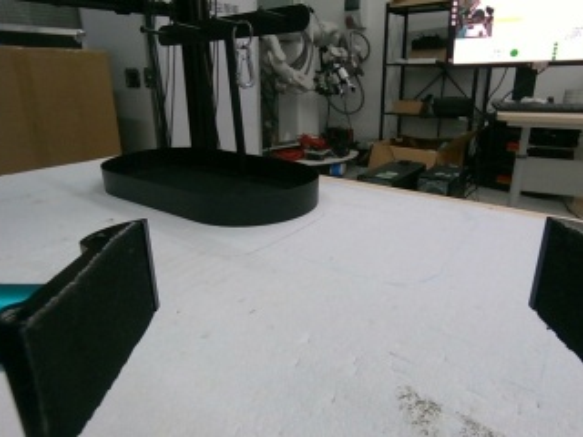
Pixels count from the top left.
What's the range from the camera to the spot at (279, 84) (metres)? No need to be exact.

Roughly 3.24 m from the viewpoint.

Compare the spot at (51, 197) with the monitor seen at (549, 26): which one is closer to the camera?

The spot at (51, 197) is nearer.

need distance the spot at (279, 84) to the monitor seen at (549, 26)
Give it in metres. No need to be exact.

2.16 m or so.

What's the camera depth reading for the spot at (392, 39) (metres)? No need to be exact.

Somewhere near 3.16 m.

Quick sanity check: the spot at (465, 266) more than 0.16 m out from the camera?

Yes

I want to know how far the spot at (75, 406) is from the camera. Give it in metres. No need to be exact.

Depth: 0.06 m.

